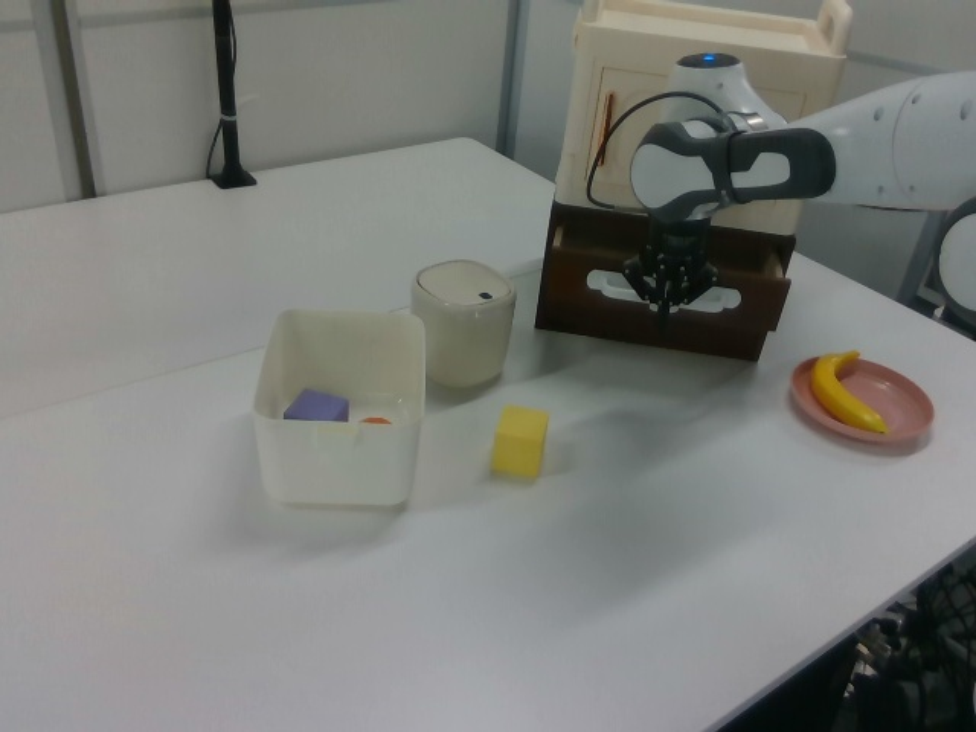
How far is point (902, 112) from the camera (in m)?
0.742
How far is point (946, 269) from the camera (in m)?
0.655
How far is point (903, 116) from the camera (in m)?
0.739
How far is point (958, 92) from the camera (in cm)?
70.4
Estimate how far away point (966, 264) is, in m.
0.632
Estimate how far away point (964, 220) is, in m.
0.641
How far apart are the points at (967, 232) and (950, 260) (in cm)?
2.2
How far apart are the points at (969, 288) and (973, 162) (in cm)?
11.6
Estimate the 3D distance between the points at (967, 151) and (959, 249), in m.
0.100
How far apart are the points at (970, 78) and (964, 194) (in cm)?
8.7
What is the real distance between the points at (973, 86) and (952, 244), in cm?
14.2
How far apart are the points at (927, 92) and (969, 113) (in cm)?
5.1
